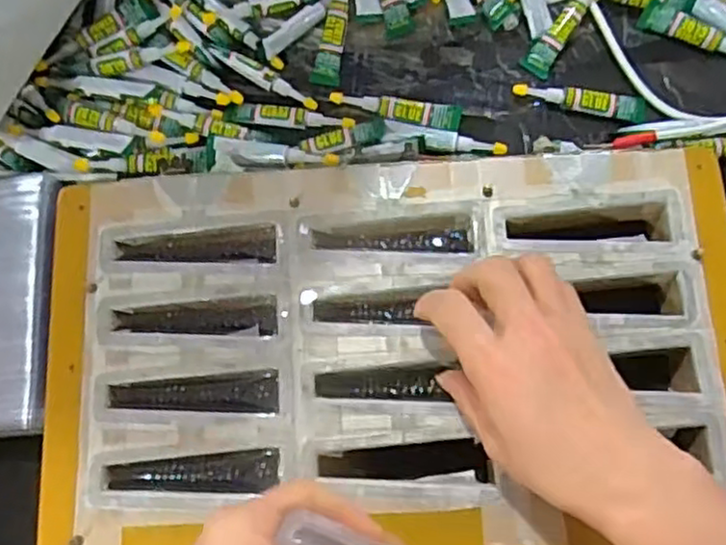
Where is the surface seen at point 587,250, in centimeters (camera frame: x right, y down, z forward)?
(12.8, -1.2, 40.2)

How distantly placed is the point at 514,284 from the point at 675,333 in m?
0.114

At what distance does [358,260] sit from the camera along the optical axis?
403mm

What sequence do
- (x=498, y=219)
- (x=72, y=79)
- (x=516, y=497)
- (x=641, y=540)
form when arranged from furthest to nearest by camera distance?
(x=72, y=79)
(x=498, y=219)
(x=516, y=497)
(x=641, y=540)

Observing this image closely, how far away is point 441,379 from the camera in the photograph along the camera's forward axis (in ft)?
1.253

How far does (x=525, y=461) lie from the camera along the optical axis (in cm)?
30.9

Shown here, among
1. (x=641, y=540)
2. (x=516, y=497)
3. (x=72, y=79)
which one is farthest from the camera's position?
(x=72, y=79)

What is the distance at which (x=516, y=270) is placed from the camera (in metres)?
0.339

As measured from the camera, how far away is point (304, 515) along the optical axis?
12.05 inches

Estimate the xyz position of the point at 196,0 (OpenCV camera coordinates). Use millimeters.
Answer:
(-113, -184, 479)

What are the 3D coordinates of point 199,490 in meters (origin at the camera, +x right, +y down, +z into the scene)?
(-0.087, 0.117, 0.378)

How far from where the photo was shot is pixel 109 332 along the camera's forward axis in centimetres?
39.8

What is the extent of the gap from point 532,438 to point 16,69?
0.367 meters

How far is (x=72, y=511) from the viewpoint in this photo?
0.369m

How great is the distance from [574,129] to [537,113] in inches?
1.02

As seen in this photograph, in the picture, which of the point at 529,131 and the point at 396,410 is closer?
the point at 396,410

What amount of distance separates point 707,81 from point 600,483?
308mm

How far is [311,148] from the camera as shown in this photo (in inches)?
17.73

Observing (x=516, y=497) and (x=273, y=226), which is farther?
(x=273, y=226)

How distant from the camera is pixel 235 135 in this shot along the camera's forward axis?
1.494 ft

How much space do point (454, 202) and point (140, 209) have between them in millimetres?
184

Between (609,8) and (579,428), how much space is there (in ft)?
1.033
